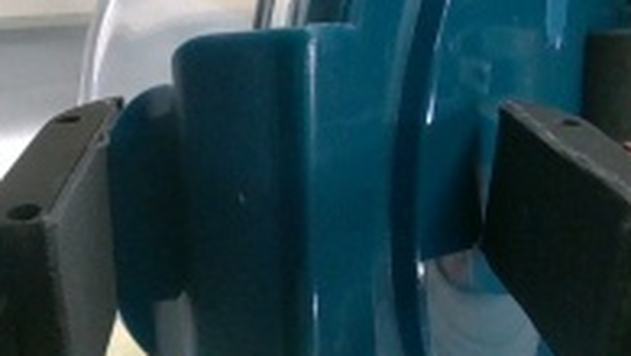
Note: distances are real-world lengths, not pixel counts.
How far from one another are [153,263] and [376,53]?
4.3 cm

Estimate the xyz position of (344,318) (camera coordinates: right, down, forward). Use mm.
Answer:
(4, 18, 93)

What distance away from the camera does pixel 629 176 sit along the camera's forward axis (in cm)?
8.7

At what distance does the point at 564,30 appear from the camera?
15.6cm

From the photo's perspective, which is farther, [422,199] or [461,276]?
[461,276]

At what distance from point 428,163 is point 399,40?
0.018 meters

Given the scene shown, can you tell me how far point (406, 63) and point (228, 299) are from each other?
1.62 inches

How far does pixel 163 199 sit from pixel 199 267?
12mm

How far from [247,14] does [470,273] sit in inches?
2.38

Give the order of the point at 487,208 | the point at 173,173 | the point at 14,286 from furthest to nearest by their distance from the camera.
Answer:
the point at 487,208
the point at 173,173
the point at 14,286

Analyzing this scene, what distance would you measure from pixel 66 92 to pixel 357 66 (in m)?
0.219

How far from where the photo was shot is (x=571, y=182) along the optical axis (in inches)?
3.59

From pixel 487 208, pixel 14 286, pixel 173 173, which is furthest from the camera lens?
pixel 487 208

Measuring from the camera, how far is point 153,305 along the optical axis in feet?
0.332

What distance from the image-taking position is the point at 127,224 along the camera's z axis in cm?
9.8

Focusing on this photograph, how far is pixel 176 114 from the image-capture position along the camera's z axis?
0.310 feet

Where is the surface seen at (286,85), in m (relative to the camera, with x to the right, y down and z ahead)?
(-0.004, -0.011, 0.081)

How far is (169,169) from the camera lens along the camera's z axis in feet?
0.317

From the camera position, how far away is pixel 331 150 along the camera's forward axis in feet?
0.282

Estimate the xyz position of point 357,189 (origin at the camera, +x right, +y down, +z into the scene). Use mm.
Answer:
(5, 1, 92)

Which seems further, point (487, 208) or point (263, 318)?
point (487, 208)

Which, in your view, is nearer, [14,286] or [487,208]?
[14,286]

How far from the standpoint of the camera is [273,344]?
8.9 cm
